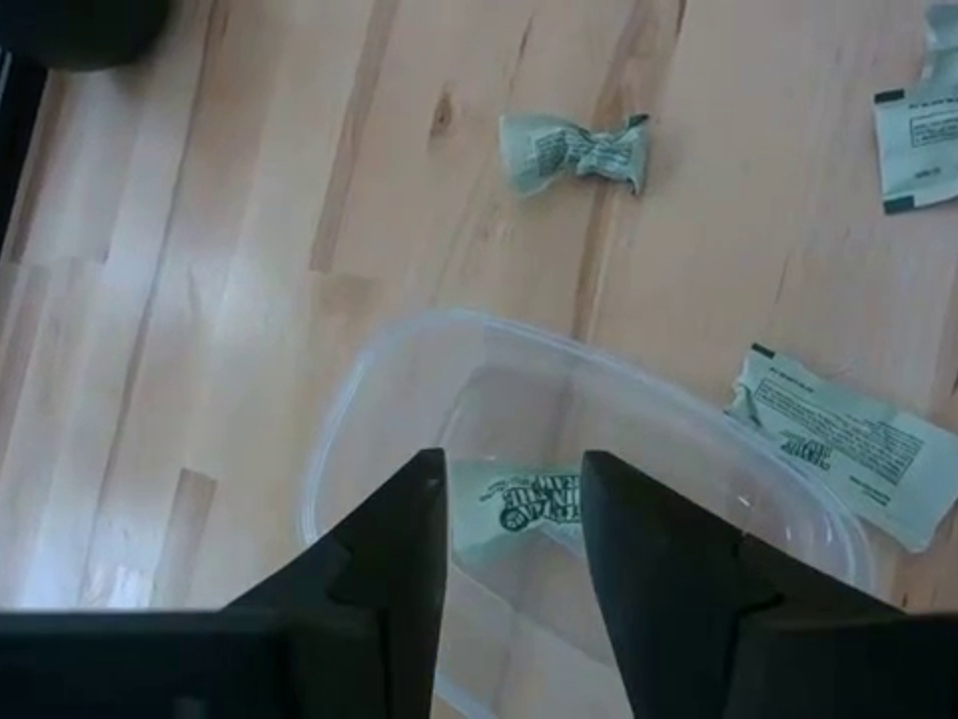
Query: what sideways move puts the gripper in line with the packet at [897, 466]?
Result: right 10.6 cm
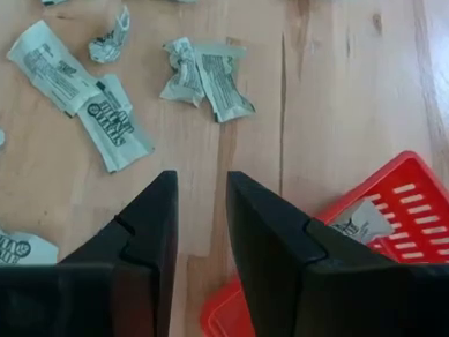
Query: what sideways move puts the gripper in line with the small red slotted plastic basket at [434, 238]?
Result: right 14.0 cm
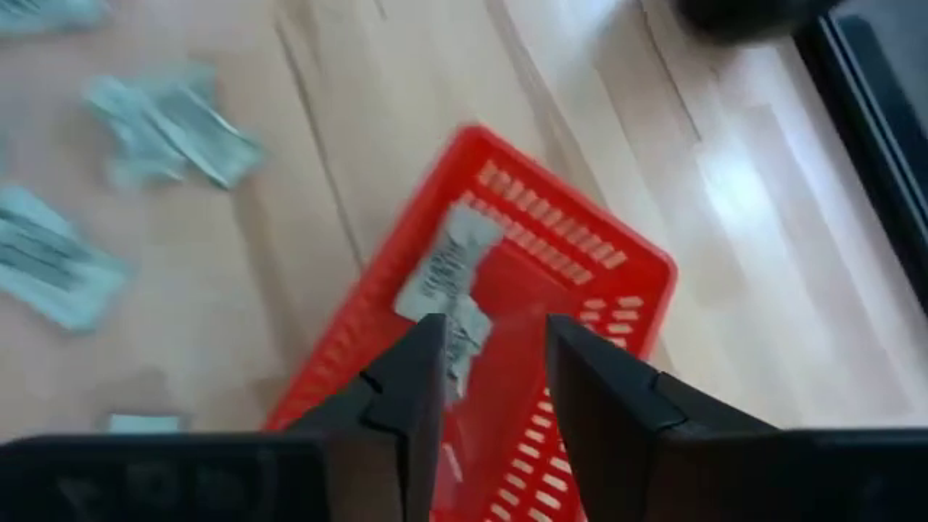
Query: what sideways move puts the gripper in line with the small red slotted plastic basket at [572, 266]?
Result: right 4.3 cm
